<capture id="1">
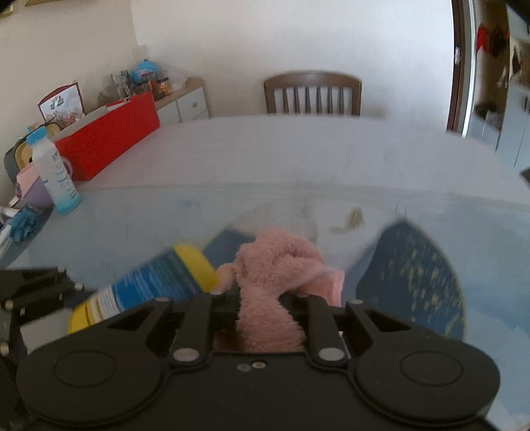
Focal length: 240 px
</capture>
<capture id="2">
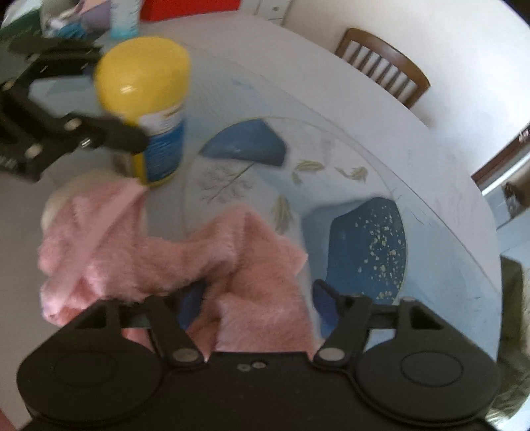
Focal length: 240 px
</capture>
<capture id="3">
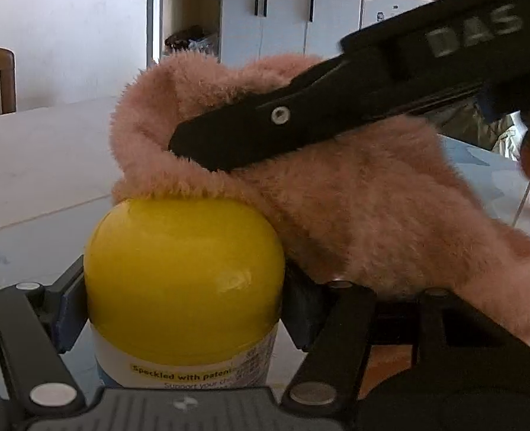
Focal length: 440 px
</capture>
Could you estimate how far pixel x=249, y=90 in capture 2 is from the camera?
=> about 11.2 inches
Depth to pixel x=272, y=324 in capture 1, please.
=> about 3.6 inches
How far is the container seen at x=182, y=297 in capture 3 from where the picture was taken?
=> about 3.8 inches
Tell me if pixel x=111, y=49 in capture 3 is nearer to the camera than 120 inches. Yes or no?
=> yes
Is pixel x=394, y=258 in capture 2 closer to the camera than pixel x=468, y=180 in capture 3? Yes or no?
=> yes
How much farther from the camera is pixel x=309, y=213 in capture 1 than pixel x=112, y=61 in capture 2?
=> 6.3 inches
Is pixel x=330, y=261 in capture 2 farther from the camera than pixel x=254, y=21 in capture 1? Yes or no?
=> no
